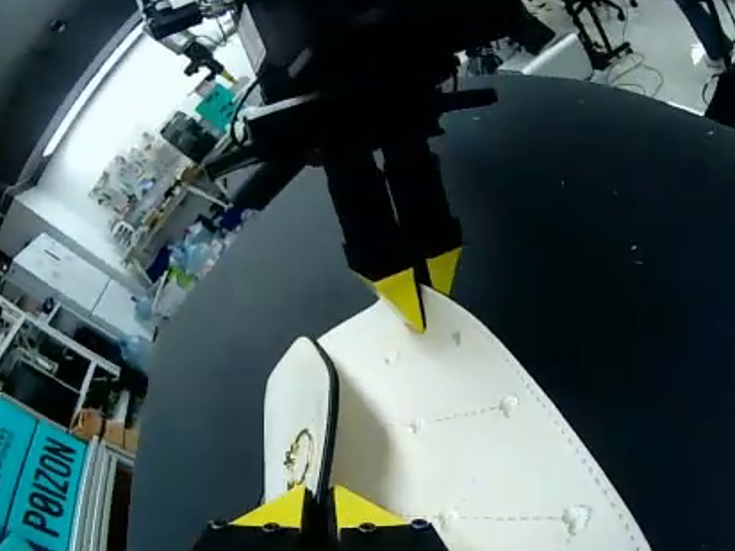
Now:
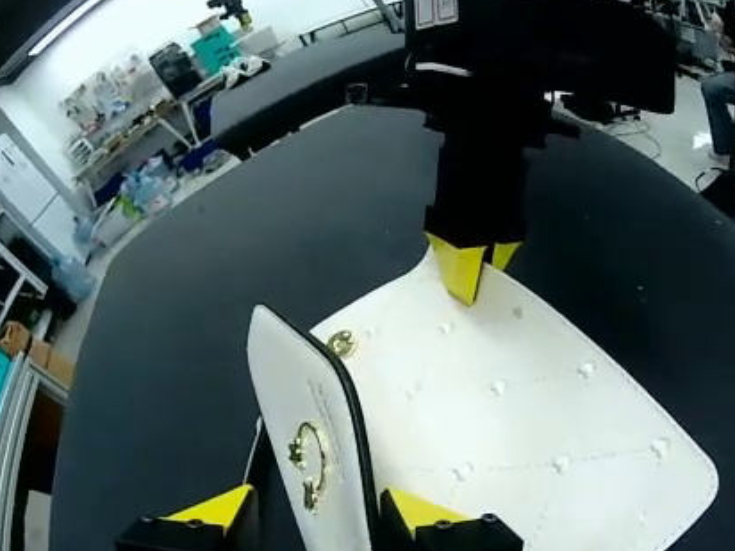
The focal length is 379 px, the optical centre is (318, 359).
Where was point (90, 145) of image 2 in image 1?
[129, 226]
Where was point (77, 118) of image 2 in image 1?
[110, 204]
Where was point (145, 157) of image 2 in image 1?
[185, 226]
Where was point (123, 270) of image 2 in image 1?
[168, 339]
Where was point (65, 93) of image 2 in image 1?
[90, 183]
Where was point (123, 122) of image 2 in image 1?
[155, 197]
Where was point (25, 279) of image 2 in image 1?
[97, 364]
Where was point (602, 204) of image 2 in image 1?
[578, 158]
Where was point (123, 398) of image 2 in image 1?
[176, 464]
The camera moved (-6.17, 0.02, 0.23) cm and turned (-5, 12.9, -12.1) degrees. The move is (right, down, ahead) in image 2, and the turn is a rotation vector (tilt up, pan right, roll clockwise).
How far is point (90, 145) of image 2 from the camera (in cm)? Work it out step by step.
Match in image 1: (129, 226)
Lens distortion: too large to triangulate
Depth: about 331.0 cm
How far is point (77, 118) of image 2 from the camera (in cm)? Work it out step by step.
Match in image 1: (110, 204)
Lens distortion: too large to triangulate
Depth: about 307.2 cm
